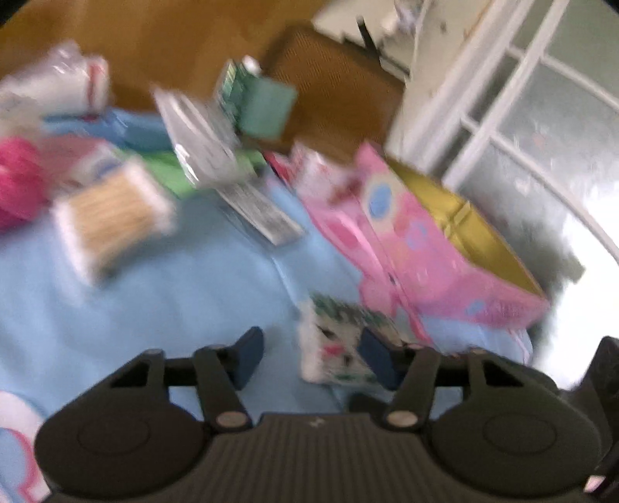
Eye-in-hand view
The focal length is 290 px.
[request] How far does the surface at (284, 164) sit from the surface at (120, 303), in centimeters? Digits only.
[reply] 29.8
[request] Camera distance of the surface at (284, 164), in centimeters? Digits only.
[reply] 37.4
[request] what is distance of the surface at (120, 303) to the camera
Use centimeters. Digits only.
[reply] 13.0
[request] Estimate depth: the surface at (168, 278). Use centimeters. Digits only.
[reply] 15.9
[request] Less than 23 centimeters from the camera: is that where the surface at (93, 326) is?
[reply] Yep.
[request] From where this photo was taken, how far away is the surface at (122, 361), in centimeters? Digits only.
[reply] 11.0
